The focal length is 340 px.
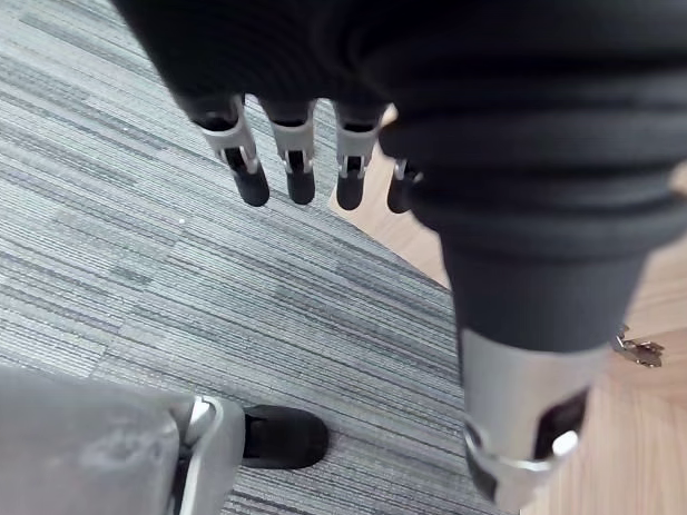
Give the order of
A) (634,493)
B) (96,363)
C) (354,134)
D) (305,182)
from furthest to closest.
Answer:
(634,493) → (96,363) → (305,182) → (354,134)

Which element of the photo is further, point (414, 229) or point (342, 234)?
point (342, 234)

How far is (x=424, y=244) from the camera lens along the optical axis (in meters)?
0.458

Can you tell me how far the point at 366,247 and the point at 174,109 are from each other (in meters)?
0.397

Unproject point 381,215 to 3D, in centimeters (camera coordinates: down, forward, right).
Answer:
(-5.8, 45.8, 5.2)

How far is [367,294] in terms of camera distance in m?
0.528

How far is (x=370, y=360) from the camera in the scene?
484 millimetres

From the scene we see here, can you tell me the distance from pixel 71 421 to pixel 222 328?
320mm

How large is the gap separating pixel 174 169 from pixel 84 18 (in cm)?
35.8

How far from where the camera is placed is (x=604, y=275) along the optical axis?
1.44 inches

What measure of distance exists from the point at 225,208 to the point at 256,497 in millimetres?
392

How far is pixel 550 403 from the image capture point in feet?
0.164

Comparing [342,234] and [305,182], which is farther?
[342,234]

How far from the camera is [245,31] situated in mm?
53

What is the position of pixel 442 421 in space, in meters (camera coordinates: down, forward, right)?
(0.238, 0.477, 0.144)

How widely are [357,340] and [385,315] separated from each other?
0.207 feet

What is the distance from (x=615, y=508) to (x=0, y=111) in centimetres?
103.0

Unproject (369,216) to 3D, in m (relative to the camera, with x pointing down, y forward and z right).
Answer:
(-0.058, 0.473, 0.036)

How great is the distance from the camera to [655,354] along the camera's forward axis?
16.26 inches

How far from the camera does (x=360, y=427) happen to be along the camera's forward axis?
44.4 cm

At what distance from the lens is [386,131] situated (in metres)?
0.054

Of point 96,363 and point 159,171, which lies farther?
point 159,171

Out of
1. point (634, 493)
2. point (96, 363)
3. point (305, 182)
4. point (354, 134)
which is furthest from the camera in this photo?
point (634, 493)
